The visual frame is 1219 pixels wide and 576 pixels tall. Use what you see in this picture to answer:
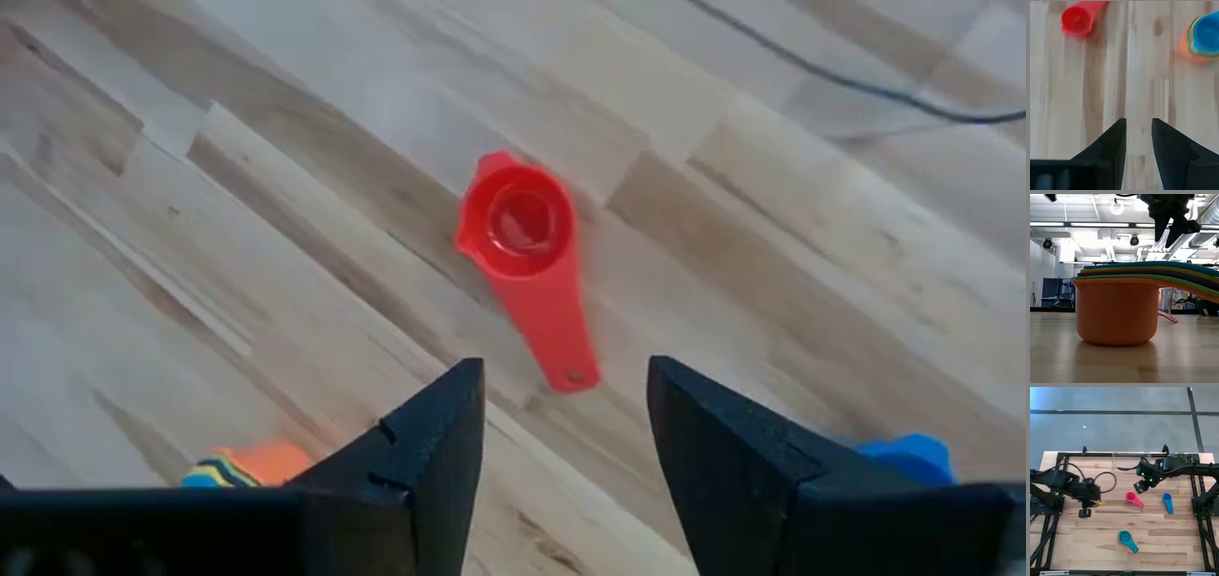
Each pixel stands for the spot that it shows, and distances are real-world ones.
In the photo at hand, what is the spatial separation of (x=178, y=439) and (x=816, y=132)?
45.2 cm

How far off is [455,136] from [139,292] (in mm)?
259

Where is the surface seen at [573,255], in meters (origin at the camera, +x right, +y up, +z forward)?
(0.026, 0.018, 0.266)

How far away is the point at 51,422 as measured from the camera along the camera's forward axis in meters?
0.398

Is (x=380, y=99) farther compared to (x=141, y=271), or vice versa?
(x=141, y=271)

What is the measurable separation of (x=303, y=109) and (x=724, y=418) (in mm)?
327

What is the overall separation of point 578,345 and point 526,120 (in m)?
0.129

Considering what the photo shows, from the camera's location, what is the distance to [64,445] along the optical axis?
1.305 ft

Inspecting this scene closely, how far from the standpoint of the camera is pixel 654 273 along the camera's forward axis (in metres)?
0.284

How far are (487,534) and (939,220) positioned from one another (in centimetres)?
30.1

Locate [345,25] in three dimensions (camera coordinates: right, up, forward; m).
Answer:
(-0.107, 0.160, 0.311)

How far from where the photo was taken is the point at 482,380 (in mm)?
98

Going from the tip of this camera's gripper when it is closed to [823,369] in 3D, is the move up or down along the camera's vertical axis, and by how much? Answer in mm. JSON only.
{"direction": "down", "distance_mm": 23}

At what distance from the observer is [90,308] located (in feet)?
1.242

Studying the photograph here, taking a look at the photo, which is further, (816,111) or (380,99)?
(380,99)

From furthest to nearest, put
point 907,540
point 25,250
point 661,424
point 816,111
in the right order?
1. point 25,250
2. point 816,111
3. point 661,424
4. point 907,540

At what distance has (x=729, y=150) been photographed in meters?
0.269

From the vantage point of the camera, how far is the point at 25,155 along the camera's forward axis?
379mm

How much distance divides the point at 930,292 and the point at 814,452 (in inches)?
9.90

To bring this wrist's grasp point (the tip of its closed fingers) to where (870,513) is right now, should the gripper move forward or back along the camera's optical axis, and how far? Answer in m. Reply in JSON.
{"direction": "back", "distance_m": 0.061}

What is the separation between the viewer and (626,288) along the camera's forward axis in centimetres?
28.9

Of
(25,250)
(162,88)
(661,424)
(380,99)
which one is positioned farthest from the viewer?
(25,250)

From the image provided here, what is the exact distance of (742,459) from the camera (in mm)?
69

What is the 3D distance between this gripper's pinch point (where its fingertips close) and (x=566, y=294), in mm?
163

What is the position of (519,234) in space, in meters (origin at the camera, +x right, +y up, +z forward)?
(-0.002, 0.031, 0.291)

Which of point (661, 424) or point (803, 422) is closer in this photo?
point (661, 424)

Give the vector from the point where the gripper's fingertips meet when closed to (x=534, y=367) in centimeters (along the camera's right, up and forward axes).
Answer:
(-0.4, -2.7, 19.6)
